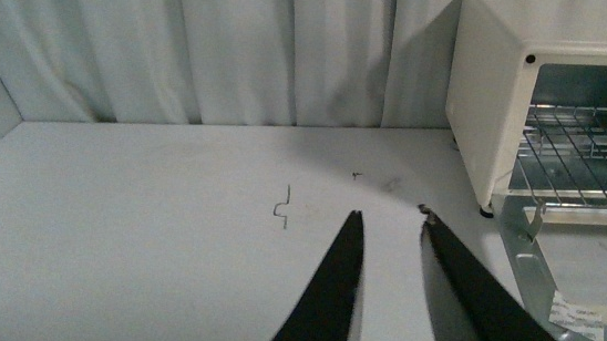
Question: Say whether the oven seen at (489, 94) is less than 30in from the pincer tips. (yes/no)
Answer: yes

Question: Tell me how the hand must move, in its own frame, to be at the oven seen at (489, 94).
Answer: right by 5.0in, then down by 4.6in, then forward by 11.6in

